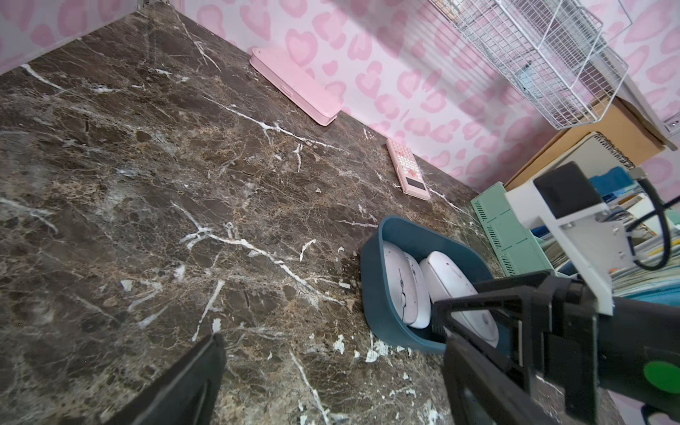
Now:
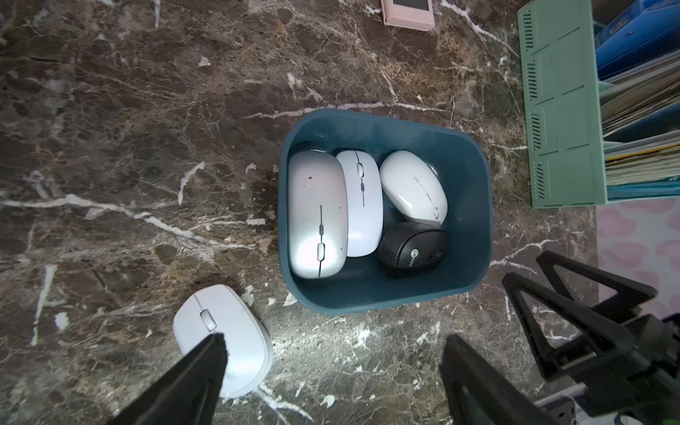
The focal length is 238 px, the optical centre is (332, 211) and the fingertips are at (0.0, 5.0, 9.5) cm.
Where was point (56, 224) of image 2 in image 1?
[232, 254]
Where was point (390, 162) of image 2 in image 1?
[431, 257]
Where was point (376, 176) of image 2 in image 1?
[418, 268]
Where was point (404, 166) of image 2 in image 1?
[443, 260]
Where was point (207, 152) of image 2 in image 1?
[317, 234]
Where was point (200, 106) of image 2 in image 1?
[315, 210]
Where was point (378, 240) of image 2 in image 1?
[429, 315]
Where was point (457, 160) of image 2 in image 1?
[470, 266]
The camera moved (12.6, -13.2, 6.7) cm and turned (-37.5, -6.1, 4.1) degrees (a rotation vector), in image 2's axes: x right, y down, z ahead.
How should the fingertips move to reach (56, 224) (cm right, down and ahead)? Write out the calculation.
Same point in image 1: (232, 254)
Lens distortion: small
Without the rotation = (232, 254) rotated by (37.5, 6.1, -4.1) degrees = (251, 97)
Disparity in x = 251 - 56 = 195 px
Pixels from centre = 251 - 332 = -81 px
Depth = (focal length * move right - pixels from centre * move ahead) / disparity = (238 * 12.6 - (-81) * 6.7) / 195 = (2998.8 - (-542.7)) / 195 = 3541.5 / 195 = 18.2 cm
Right of the camera = (x - centre x) * depth / focal length = (56 - 332) * 18.2 / 238 = -21.1 cm
Down from the camera = (y - centre y) * depth / focal length = (224 - 211) * 18.2 / 238 = 1.0 cm
Offset = (right, down, depth) - fingertips = (-21.1, 1.0, 18.2) - (0.0, 5.0, 9.5) = (-21.1, -4.0, 8.7) cm
If I closed now, would that point be between the fingertips? no
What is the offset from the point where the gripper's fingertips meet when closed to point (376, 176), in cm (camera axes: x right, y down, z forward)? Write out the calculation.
Same point in image 1: (418, 268)
Lens distortion: small, but non-square pixels can throw off triangulation
Depth ~ 26.7 cm
Right of the camera = (x - centre x) * depth / focal length = (376 - 332) * 26.7 / 238 = 4.9 cm
Down from the camera = (y - centre y) * depth / focal length = (176 - 211) * 26.7 / 238 = -3.9 cm
Offset = (right, down, depth) - fingertips = (4.9, -3.9, 26.7) - (0.0, 5.0, 9.5) = (4.9, -8.9, 17.2) cm
If I closed now, would that point be between the fingertips? no
